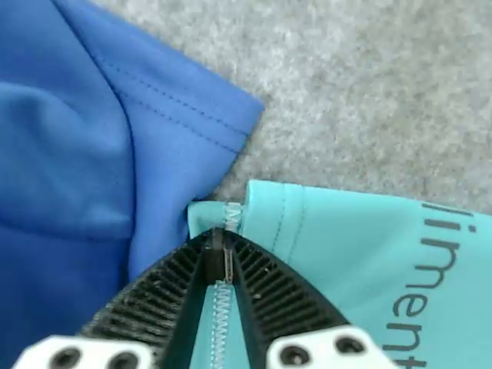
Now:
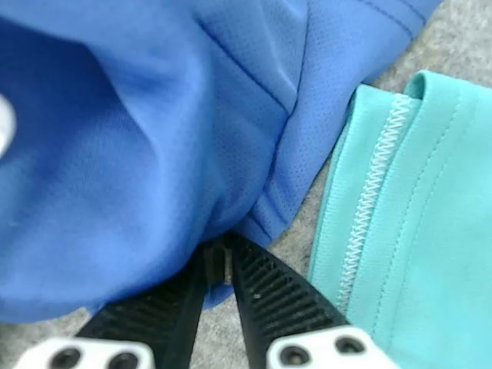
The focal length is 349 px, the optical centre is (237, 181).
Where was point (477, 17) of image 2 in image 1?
[310, 111]
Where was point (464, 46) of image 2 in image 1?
[302, 141]
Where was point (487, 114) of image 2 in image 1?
[324, 217]
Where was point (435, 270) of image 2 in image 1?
hidden
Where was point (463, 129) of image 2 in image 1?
[303, 233]
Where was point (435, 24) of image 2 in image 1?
[266, 125]
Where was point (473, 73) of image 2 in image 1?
[315, 166]
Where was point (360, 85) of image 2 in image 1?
[192, 205]
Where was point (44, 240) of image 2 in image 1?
out of view
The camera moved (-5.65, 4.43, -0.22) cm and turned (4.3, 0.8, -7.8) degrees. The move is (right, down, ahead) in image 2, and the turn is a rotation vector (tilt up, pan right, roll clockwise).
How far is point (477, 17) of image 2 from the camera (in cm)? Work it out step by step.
Match in image 1: (310, 111)
Lens distortion: small
Corrected for the turn = (310, 111) rotated by (-4.3, -0.8, 7.8) degrees = (311, 148)
Parallax in x = 311 - 477 = -166 px
Pixels from centre = 311 - 237 = 74 px
Depth = (focal length * move right - pixels from centre * move ahead) / parallax = (349 * (-5.65) - 74 * (-0.22)) / (-166) = (-1971.85 - (-16.28)) / (-166) = -1955.57 / (-166) = 11.8 cm
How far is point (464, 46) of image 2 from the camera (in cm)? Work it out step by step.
Match in image 1: (302, 141)
Lens distortion: small
Corrected for the turn = (302, 141) rotated by (-4.3, -0.8, 7.8) degrees = (300, 176)
Parallax in x = 300 - 464 = -164 px
Pixels from centre = 300 - 237 = 63 px
Depth = (focal length * move right - pixels from centre * move ahead) / parallax = (349 * (-5.65) - 63 * (-0.22)) / (-164) = (-1971.85 - (-13.86)) / (-164) = -1957.99 / (-164) = 11.9 cm
